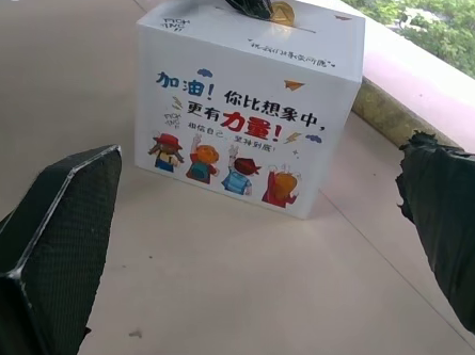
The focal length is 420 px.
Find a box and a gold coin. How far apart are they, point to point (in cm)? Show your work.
Box: at (243, 100), depth ≈ 30.5 cm
Gold coin: at (282, 10), depth ≈ 34.8 cm
Difference across the image ≈ 8.5 cm
Depth difference = 34.8 - 30.5 = 4.3 cm
Distance = √(difference across the image² + depth difference²) = √(8.5² + 4.3²) = 9.5 cm
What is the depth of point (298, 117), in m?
0.30
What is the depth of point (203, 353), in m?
0.27
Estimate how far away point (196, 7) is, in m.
0.33
